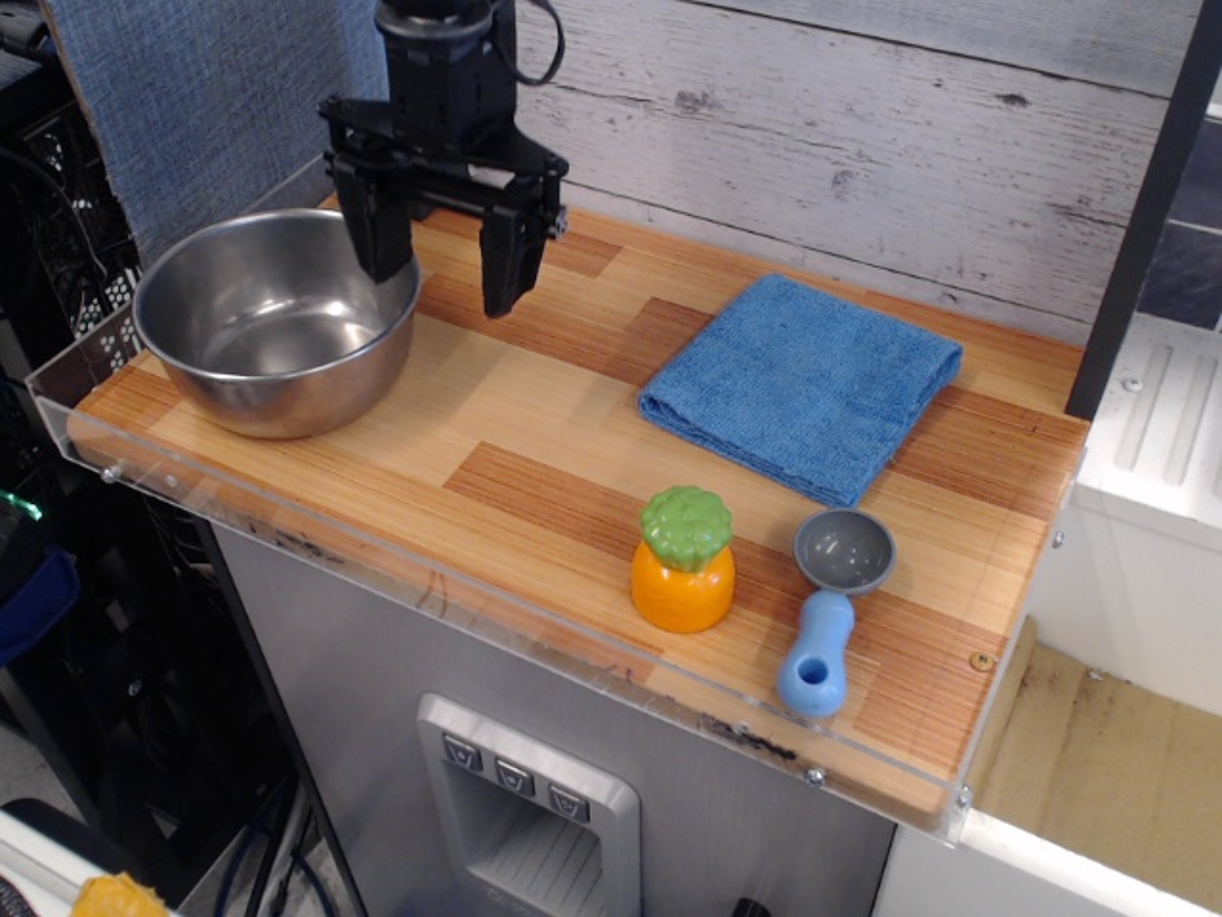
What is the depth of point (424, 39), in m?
0.39
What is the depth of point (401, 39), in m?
0.39
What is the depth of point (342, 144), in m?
0.45
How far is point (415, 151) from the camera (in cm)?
42.3
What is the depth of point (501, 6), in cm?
41.5
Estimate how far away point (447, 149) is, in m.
0.42
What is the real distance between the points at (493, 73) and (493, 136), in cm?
2.2
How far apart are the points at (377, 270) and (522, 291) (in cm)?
6.0
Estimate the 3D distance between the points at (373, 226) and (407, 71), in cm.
7.1
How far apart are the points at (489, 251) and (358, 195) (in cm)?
5.8
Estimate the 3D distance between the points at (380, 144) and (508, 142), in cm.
5.8
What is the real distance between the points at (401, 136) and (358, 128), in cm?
2.2
